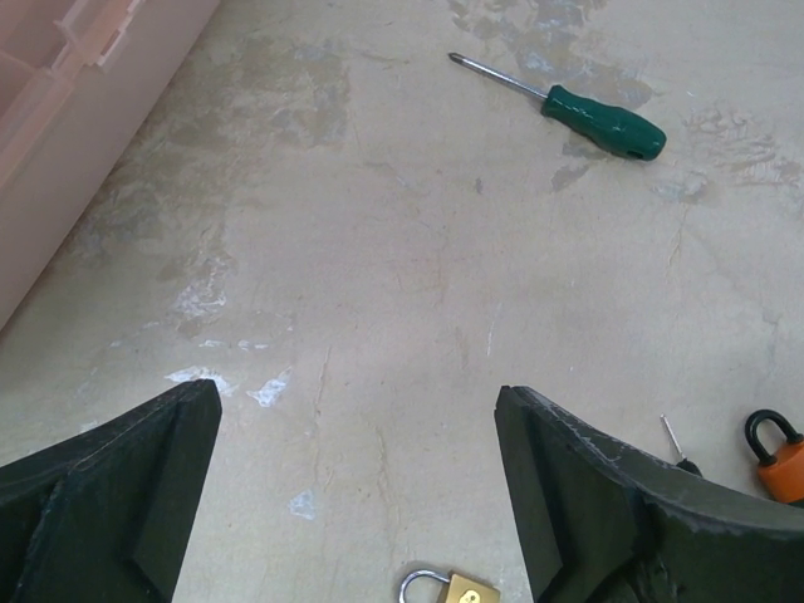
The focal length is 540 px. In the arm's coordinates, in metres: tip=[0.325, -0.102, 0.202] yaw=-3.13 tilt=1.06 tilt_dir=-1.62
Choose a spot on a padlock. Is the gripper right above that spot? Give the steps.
Padlock: pixel (797, 471)
Going straight down, the gripper lands at: (337, 411)
Error right in the picture: about 0.294 m
Error up in the picture: about -0.037 m
Picture right, in the arm's axes = (cos(yaw), sin(yaw)) = (cos(-3.13), sin(-3.13)) = (-1.000, -0.012)
Picture up, in the arm's axes = (-sin(yaw), cos(yaw)) = (0.012, -1.000)
Move = error right * picture right + error up * picture up = 0.294 * (-1.000, -0.012) + (-0.037) * (0.012, -1.000) = (-0.294, 0.033) m
Target = tip + move = (0.325, -0.102) + (-0.294, 0.033) = (0.031, -0.069) m
Distance to move = sqrt((-0.294)^2 + 0.033^2) = 0.296 m
Lined up (within 0.02 m)? 0.296 >= 0.02, so no
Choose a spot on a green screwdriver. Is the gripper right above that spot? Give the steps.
Green screwdriver: pixel (618, 131)
Going straight down, the gripper lands at: (337, 411)
Error right in the picture: about 0.186 m
Error up in the picture: about 0.188 m
Picture right, in the arm's axes = (cos(yaw), sin(yaw)) = (cos(-3.13), sin(-3.13)) = (-1.000, -0.012)
Picture up, in the arm's axes = (-sin(yaw), cos(yaw)) = (0.012, -1.000)
Move = error right * picture right + error up * picture up = 0.186 * (-1.000, -0.012) + 0.188 * (0.012, -1.000) = (-0.184, -0.190) m
Target = tip + move = (0.325, -0.102) + (-0.184, -0.190) = (0.141, -0.292) m
Distance to move = sqrt((-0.184)^2 + (-0.190)^2) = 0.264 m
Lined up (within 0.02 m)? 0.264 >= 0.02, so no
